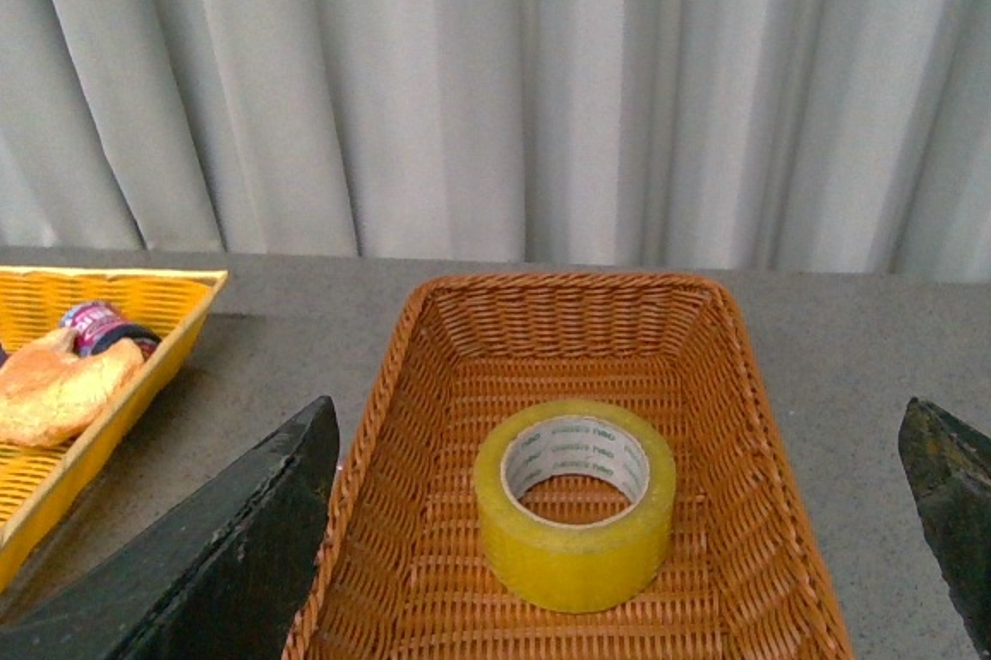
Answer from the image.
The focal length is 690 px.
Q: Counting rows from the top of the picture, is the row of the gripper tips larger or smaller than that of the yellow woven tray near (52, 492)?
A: smaller
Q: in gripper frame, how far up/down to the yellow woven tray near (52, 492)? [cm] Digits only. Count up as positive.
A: -23.7
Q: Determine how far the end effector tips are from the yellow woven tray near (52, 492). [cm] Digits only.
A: 42.2
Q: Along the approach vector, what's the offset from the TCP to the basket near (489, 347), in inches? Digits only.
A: 14.2
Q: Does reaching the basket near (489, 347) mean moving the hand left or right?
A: left
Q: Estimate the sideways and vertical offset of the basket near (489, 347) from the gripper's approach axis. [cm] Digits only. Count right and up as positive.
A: (-5.7, -26.1)
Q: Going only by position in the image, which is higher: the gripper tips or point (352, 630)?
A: the gripper tips
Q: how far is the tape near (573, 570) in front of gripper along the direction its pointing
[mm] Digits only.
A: 139
